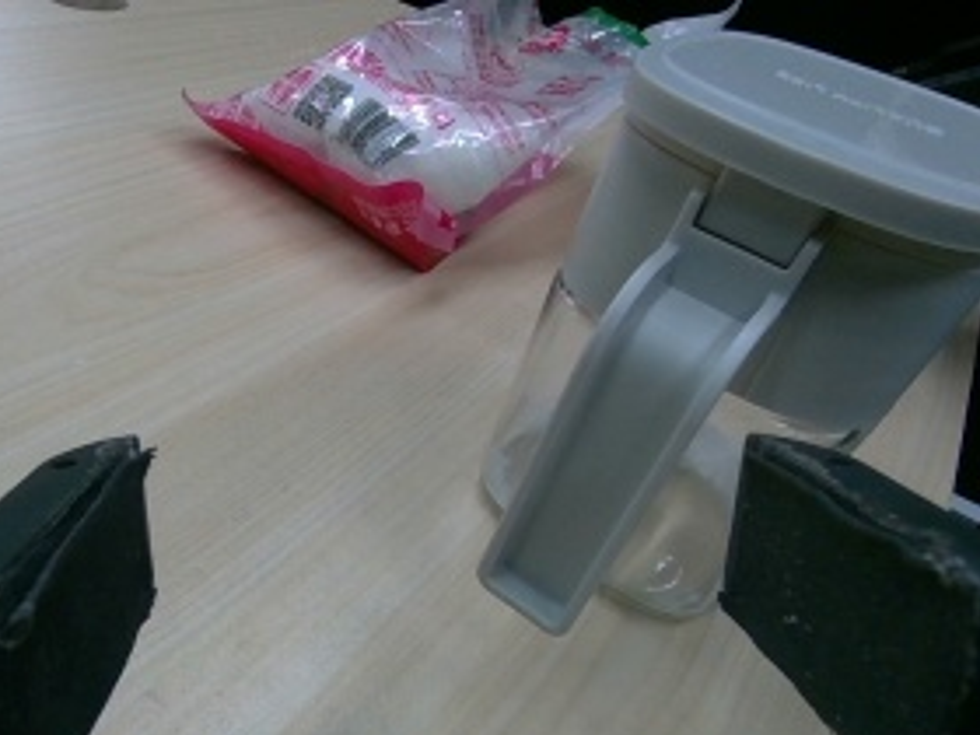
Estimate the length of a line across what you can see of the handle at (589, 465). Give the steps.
True size ~ 7.9 cm
Opposite edges: (502, 596), (735, 247)
Size in pixels = sqrt((735 - 502)**2 + (596 - 247)**2) = 420 px
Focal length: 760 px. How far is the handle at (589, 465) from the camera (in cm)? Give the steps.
Depth = focal length * true size / size in pixels = 760 * 7.9 / 420 = 14.3 cm
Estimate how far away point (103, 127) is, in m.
0.332
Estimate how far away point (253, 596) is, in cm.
17.2
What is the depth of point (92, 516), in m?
0.080
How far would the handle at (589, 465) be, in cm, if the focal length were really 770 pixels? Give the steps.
Depth = focal length * true size / size in pixels = 770 * 7.9 / 420 = 14.5 cm
